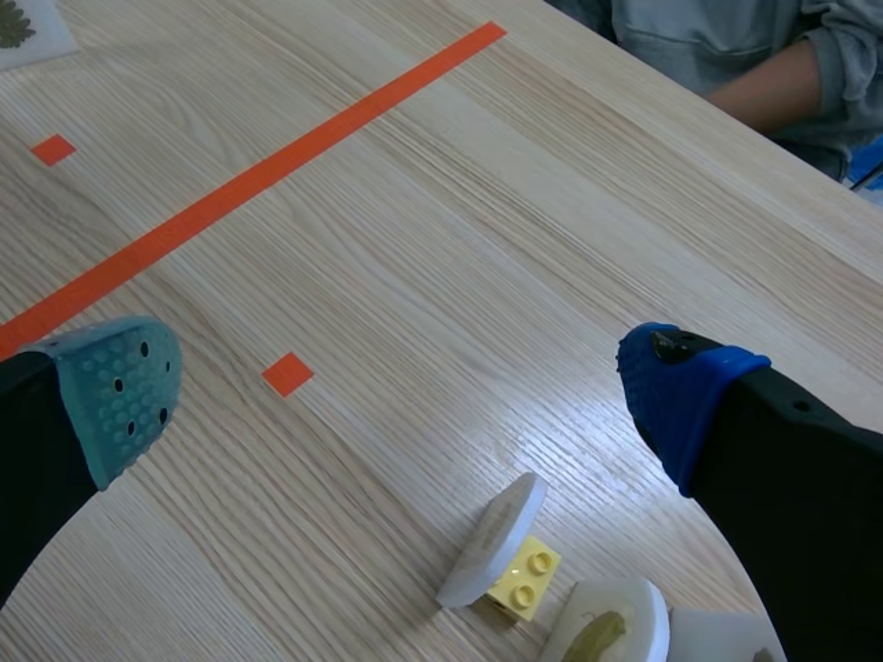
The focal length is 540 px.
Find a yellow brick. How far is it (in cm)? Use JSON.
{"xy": [523, 577], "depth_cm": 23.8}
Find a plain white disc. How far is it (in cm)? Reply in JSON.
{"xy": [490, 542], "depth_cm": 20.1}
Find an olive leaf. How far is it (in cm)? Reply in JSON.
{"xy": [607, 639], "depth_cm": 19.7}
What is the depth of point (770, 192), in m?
0.402
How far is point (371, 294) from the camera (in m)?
0.317
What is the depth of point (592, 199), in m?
0.375
